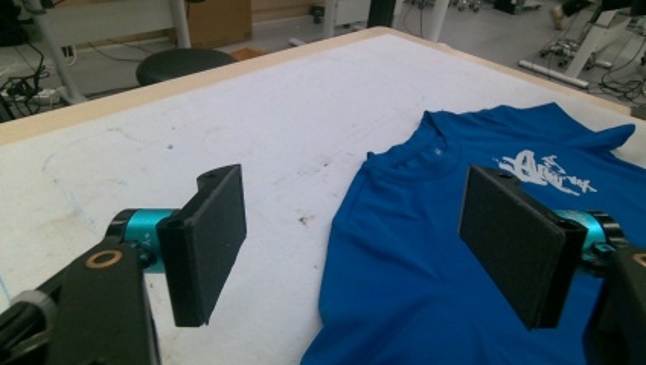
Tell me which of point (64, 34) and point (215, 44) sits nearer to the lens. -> Point (64, 34)
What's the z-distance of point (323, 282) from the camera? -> Roughly 0.218 m
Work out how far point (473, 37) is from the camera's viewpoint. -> Roughly 3.035 m
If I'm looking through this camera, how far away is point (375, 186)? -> Roughly 0.297 m
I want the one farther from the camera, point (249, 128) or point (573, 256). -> Point (249, 128)
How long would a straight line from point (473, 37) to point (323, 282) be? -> Roughly 3.441 m
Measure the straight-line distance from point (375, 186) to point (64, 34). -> Roughly 1.665 m
